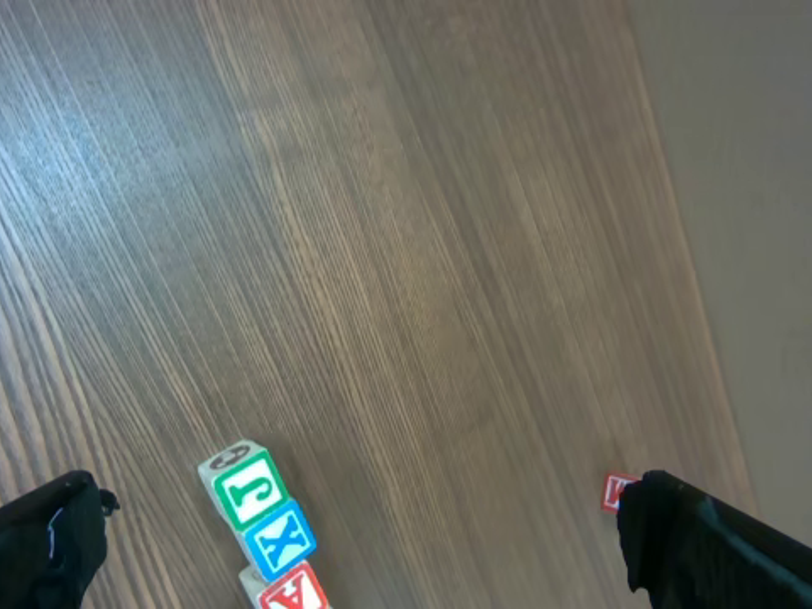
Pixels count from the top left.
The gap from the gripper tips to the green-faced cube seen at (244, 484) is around one hundred eighty-one millimetres.
